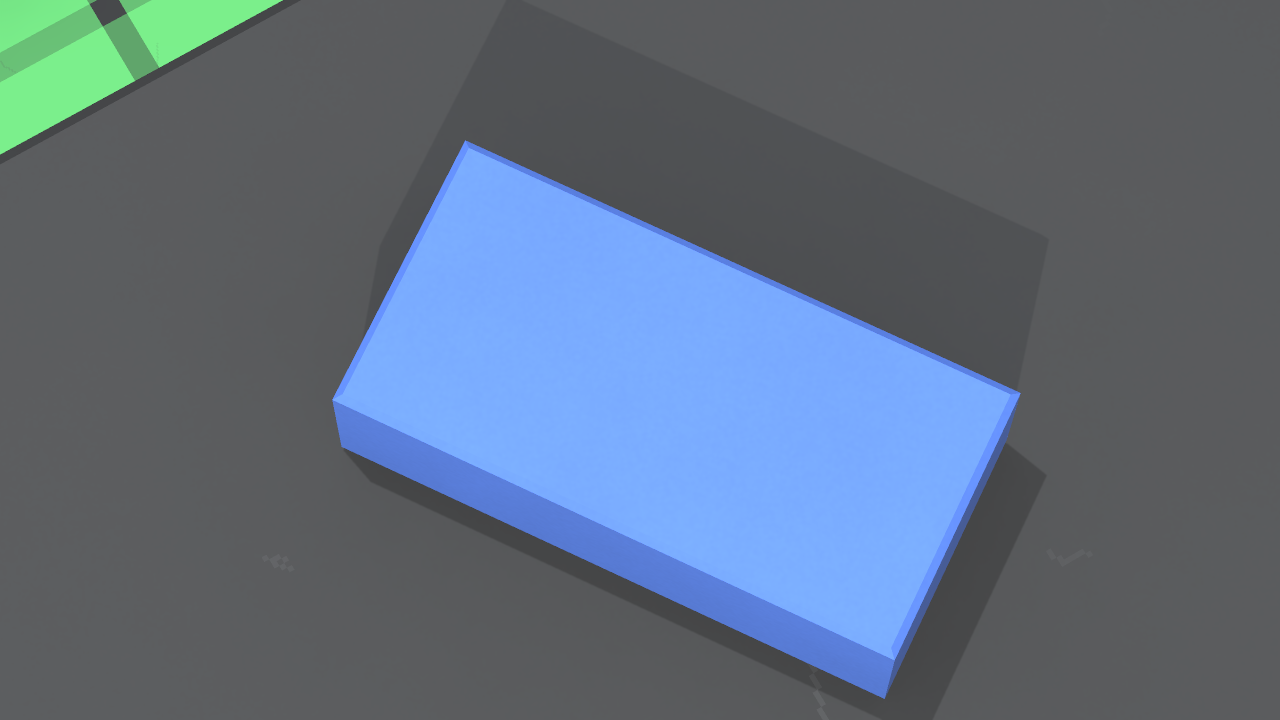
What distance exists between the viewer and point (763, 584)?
62.7 cm

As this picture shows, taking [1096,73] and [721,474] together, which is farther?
[1096,73]

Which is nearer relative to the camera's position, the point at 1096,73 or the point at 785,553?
the point at 785,553

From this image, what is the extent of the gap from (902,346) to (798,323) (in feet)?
0.046

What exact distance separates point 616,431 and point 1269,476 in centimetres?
9.2

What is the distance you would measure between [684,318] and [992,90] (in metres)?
0.065

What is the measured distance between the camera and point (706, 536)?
0.629m

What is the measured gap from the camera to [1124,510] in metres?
0.657

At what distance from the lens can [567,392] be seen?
0.634 m

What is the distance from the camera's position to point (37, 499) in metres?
0.656

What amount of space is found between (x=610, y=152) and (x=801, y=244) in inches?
1.15

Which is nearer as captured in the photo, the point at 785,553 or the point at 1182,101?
the point at 785,553

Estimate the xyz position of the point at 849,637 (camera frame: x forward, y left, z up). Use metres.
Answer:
(0.626, -0.027, -0.036)

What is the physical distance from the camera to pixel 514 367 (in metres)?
0.635

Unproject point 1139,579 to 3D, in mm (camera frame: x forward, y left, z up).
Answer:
(654, -67, -29)

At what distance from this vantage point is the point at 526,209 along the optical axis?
2.103 feet

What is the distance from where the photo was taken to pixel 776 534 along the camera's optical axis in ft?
2.064
